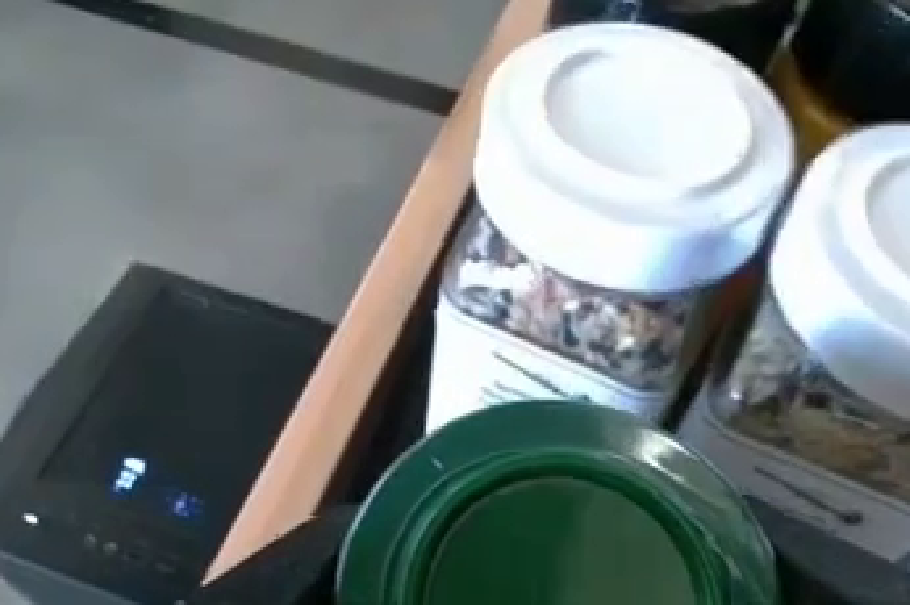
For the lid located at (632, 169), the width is 43 mm.
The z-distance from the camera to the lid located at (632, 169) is 116 mm.
